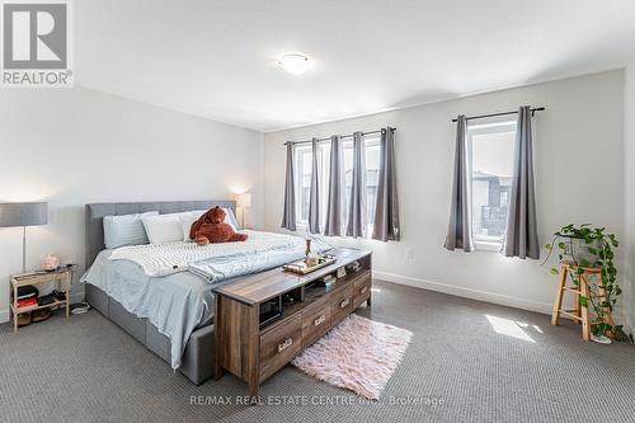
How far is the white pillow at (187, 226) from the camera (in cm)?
338.5
